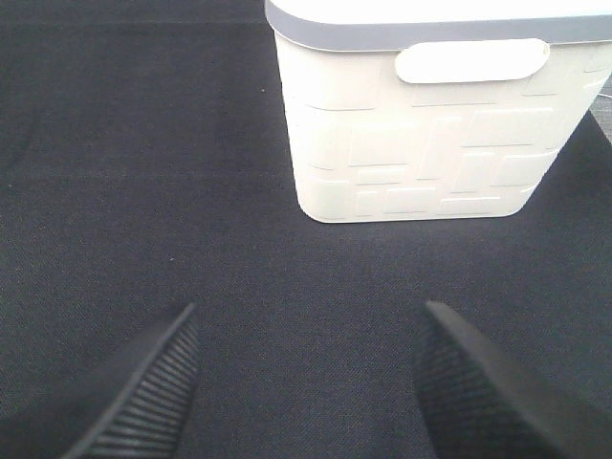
the white basket at 430,123 z distance from camera: 33.9 centimeters
estimated depth of pixel 13,242: 43.4 centimeters
pixel 233,381 observed depth: 36.0 centimeters
